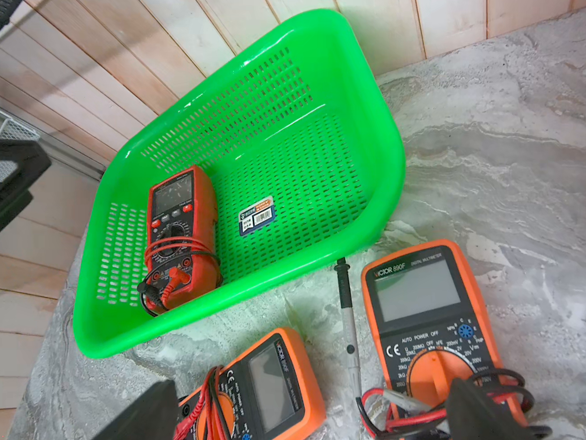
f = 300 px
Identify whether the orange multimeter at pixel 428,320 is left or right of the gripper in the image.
Right, I think.

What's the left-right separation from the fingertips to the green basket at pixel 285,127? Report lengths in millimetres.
Roughly 43 millimetres left for the green basket at pixel 285,127.

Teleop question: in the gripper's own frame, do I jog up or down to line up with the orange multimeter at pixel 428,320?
In the end effector's frame, the vertical direction toward the orange multimeter at pixel 428,320 is down.

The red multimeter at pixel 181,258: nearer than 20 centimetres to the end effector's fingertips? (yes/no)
No.

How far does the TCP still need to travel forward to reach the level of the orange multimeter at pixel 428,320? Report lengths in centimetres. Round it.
Looks like 10 centimetres.

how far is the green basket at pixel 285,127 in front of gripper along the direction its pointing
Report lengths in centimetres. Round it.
36 centimetres along the approach axis.

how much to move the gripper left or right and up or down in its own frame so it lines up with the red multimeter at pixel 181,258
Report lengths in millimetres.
In the tool frame, pointing the fingers straight at the red multimeter at pixel 181,258 calls for a shift of 151 millimetres left and 91 millimetres down.

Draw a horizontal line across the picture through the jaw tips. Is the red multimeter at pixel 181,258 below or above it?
The red multimeter at pixel 181,258 appears above the jaw tips in the picture.

